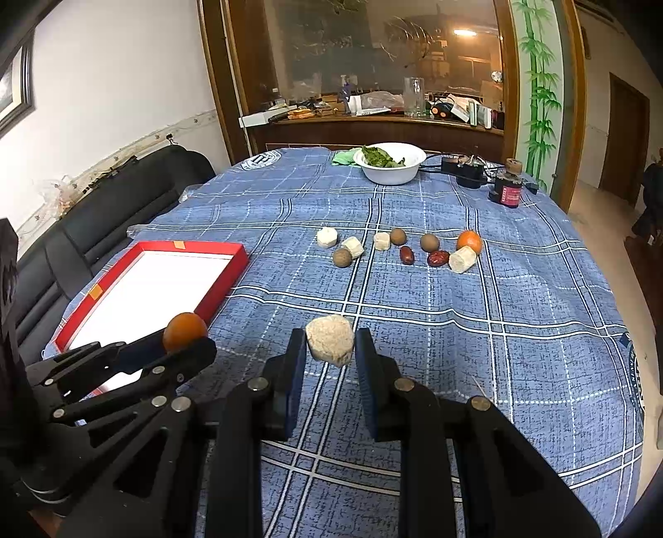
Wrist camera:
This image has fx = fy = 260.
<question>what depth is the dark jar at 507,189 at
In cm, please. Digits only.</question>
<answer>34.0</answer>
<question>what depth is the beige chunk at 331,339 at
In cm, please. Digits only.</question>
<answer>11.1</answer>
<question>what depth is the white bowl at 391,173 at
In cm, please. Digits only.</question>
<answer>41.6</answer>
<question>what depth is pixel 253,280 at
In cm, please. Digits only.</question>
<answer>28.5</answer>
<question>what depth is pixel 345,460 at
In cm, please. Digits only.</question>
<answer>13.6</answer>
<question>what depth is pixel 510,169 at
In cm, please. Digits only.</question>
<answer>32.1</answer>
<question>closest to cam between pixel 185,84 and pixel 226,333?</question>
<answer>pixel 226,333</answer>
<question>Depth check: is pixel 271,253 in front of pixel 370,391 from the camera's point of view? Write 1 for yes and 0 for no.</question>
<answer>0</answer>
